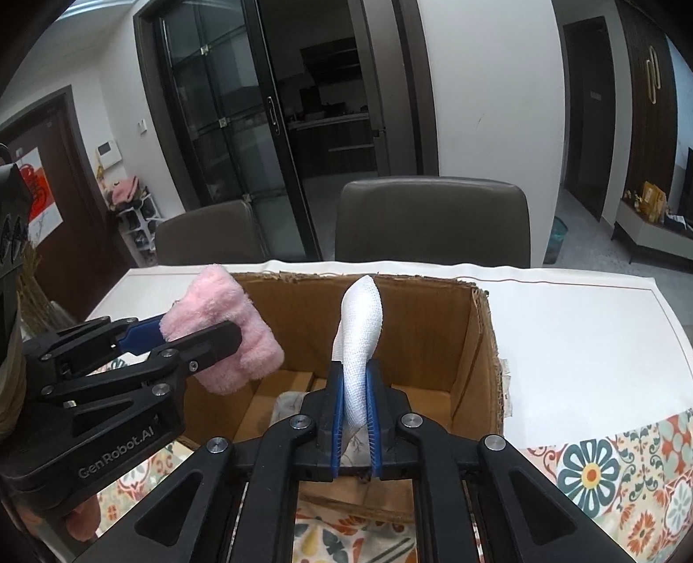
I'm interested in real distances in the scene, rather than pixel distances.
straight-line distance the spot at pixel (254, 422) to the spot at pixel (410, 104): 1333 mm
the spot at pixel (437, 250) observed depth: 476 mm
farther object (the spot at pixel (410, 104) | the spot at pixel (449, 76)): the spot at pixel (410, 104)
nearer item, the spot at pixel (254, 422) vs the spot at pixel (303, 198): the spot at pixel (254, 422)
line length the spot at pixel (553, 476) to the spot at pixel (437, 250): 407 mm
